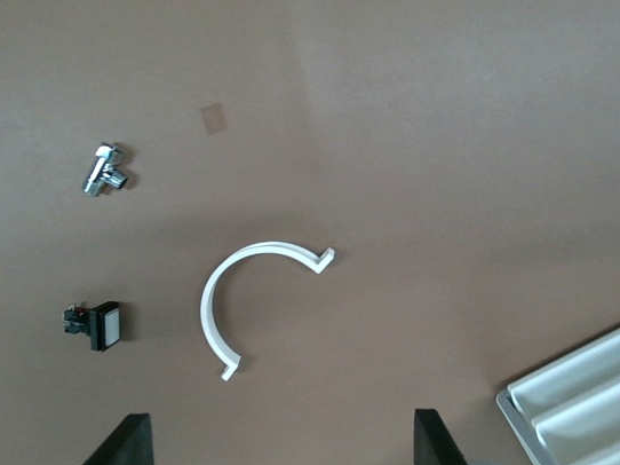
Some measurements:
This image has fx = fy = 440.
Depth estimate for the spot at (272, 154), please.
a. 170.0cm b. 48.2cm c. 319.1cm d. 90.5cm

b.

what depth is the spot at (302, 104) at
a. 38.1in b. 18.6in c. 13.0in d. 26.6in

b.

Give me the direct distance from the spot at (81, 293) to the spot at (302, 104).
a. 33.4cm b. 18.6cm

a.

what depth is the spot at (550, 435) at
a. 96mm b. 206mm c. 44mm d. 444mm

d.

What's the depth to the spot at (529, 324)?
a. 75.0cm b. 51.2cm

b.

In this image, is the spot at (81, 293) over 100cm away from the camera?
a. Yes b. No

b.

